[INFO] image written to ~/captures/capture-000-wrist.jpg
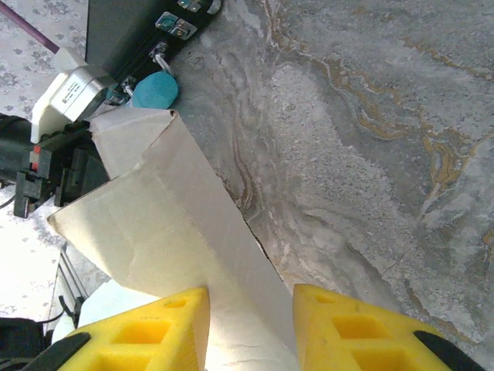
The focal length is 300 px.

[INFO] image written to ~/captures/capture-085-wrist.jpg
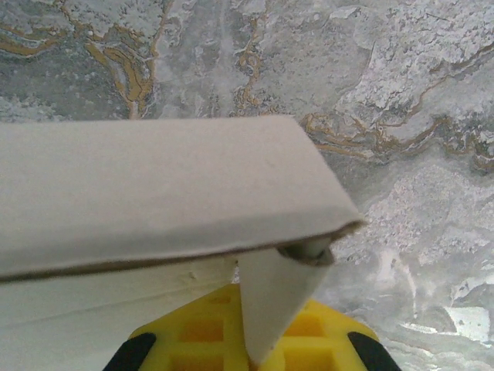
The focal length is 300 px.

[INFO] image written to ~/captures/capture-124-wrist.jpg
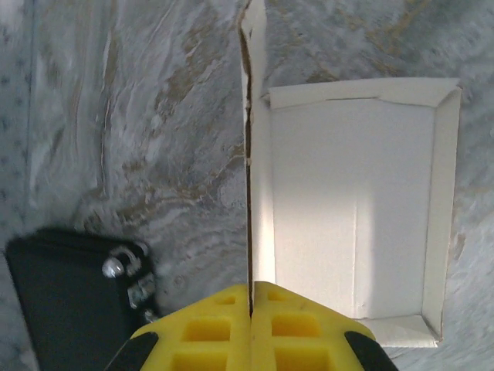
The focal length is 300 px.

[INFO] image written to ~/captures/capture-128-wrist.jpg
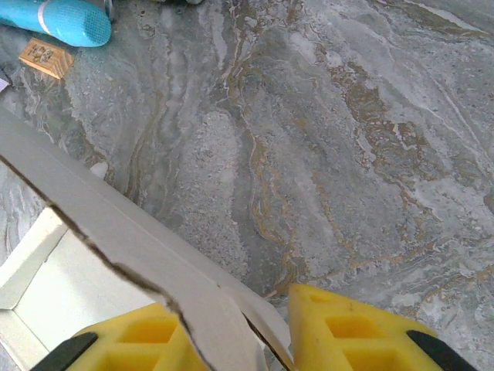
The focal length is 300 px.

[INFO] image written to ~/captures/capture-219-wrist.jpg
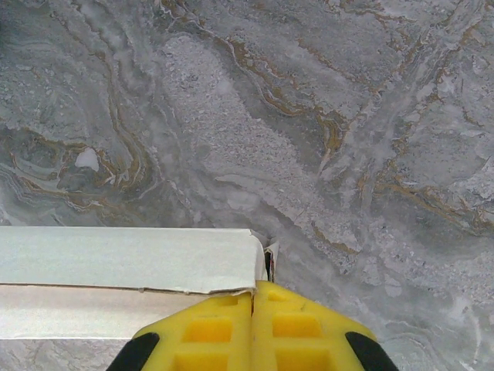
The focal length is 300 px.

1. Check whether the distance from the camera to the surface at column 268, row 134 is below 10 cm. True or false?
False
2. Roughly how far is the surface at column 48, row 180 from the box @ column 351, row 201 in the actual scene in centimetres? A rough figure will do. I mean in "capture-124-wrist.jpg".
roughly 41 cm
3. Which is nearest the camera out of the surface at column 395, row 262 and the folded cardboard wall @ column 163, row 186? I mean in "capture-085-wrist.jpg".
Closer: the folded cardboard wall @ column 163, row 186
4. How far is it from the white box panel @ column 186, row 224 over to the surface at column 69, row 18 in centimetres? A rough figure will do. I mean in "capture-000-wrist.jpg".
77 cm or so.
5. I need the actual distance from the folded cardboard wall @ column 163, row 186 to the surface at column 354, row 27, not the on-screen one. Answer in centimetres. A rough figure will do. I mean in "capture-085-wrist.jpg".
~14 cm
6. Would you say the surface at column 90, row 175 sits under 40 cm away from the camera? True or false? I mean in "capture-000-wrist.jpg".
True
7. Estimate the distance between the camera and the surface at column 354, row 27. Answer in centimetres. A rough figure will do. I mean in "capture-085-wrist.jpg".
It's about 14 cm away.
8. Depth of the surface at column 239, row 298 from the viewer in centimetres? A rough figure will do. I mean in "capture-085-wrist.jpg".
The surface at column 239, row 298 sits about 8 cm away.
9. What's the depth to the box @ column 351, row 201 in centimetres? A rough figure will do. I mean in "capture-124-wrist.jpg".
I'd say 26 cm.
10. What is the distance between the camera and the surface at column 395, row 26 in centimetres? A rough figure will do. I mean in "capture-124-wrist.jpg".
Around 22 cm.
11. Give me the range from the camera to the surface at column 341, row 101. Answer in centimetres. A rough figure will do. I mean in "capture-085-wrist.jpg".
The camera is 14 cm from the surface at column 341, row 101.
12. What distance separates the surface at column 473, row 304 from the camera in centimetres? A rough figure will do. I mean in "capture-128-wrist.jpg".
About 18 cm.
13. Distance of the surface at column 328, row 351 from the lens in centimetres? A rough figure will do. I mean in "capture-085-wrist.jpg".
Around 6 cm.
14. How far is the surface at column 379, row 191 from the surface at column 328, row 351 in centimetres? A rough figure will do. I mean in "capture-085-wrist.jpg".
About 11 cm apart.
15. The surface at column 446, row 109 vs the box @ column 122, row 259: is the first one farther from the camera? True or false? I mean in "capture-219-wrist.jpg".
True
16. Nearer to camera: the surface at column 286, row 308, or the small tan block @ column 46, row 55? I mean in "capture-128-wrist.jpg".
That's the surface at column 286, row 308.
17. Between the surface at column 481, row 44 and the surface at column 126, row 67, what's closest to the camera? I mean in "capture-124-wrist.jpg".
Looks like the surface at column 481, row 44.
